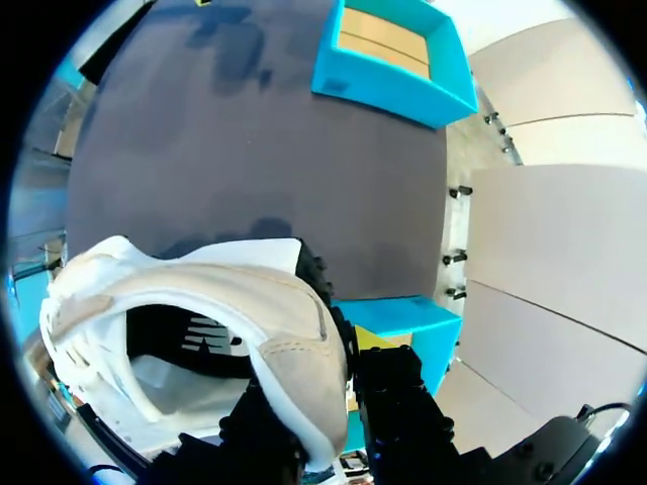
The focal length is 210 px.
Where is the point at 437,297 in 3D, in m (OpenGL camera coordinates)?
(0.780, -0.383, -1.511)

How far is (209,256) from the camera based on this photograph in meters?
0.11

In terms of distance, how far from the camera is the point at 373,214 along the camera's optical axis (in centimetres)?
40.3

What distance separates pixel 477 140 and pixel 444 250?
109.3 centimetres

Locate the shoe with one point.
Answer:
[202,323]

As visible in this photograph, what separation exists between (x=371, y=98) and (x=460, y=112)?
18.1 cm

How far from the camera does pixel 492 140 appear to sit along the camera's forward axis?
151.2 centimetres

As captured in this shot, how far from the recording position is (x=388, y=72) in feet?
0.78

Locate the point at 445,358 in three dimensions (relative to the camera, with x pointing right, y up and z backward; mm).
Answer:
(224, -228, -360)

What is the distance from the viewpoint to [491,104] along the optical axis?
1426 millimetres

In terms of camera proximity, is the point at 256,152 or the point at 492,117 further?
the point at 492,117

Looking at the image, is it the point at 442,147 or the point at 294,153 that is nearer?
the point at 294,153

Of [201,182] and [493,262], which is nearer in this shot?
[201,182]

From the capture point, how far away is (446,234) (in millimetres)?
1439

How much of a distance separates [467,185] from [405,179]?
4.628ft

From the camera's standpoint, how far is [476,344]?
1352 millimetres

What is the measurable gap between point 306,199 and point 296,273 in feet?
0.88

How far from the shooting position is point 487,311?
1232mm
